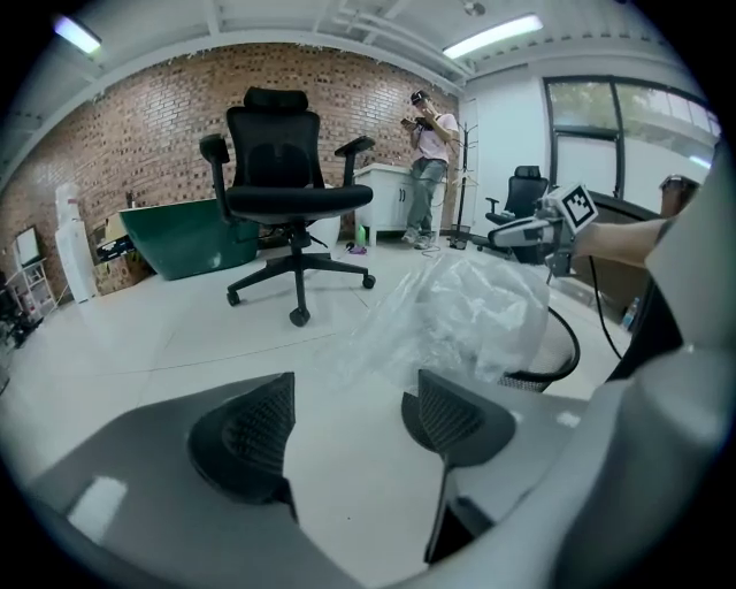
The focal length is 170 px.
Q: depth of the surface at [232, 321]
A: 23.2 inches.
Q: How far is the surface at [336, 134] from where the picture was taken?
A: 58.9 inches.
Q: Is the surface at [506, 237] less than 5 inches away from where the picture was taken?
A: No.
Q: dist the surface at [232, 321] to the surface at [316, 425]?
A: 21.0 inches.
Q: Which sits in front relative to the camera, the surface at [375, 437] or the surface at [395, 157]?
A: The surface at [375, 437].
Q: Quick check: how far is the surface at [375, 437] from the surface at [506, 237]?
A: 17.3 inches.
Q: Let me know the depth of the surface at [474, 230].
A: 92.9 inches.
Q: Depth estimate for the surface at [316, 425], please.
A: 11.7 inches.
